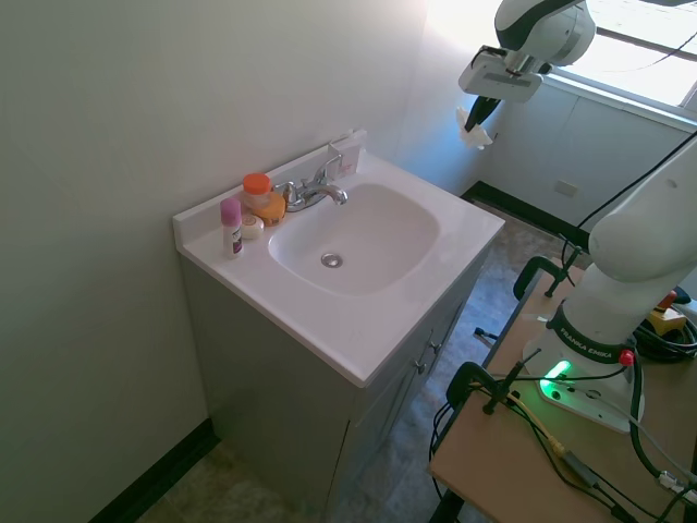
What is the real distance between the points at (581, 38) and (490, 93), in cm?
21.0
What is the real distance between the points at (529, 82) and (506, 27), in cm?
24.9
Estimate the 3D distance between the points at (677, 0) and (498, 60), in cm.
33.4
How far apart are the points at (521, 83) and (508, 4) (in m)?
0.241
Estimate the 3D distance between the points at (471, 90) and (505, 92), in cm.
9.5
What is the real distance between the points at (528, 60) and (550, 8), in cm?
19.7
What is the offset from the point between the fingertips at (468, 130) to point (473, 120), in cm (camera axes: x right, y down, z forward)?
0.1, -1.3, -3.2
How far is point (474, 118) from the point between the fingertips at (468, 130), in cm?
4.0
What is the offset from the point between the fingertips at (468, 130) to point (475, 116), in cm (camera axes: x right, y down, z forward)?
0.3, -2.0, -4.2
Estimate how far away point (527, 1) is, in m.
0.699
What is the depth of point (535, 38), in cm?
73.3
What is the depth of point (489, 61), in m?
0.863
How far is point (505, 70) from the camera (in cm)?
89.0
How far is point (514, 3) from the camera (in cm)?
71.8
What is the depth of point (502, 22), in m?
0.739
